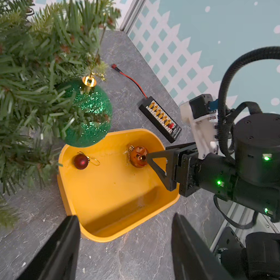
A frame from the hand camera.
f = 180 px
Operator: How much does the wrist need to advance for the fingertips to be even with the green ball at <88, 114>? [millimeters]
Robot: 54 mm
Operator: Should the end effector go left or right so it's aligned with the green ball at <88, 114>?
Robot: left
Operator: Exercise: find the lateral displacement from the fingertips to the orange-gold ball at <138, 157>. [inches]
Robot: right 1.4 in
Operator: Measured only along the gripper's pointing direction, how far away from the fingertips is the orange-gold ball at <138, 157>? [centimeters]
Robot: 29.9 cm
